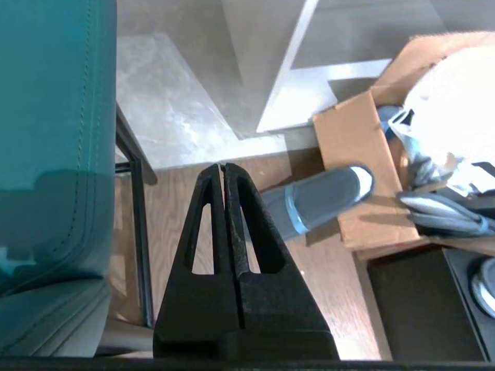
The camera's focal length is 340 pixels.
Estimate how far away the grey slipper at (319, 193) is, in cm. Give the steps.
Real size ~ 9.0 cm
Endpoints: (313, 176), (329, 220)
Size in the image = sqrt((329 - 313)**2 + (220 - 176)**2) = 47 px
Distance from the camera = focal length * real size / size in the image = 340 * 9.0 / 47 = 65.1 cm
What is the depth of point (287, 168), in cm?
81.4
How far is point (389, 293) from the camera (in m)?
0.663
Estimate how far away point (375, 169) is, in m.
0.597
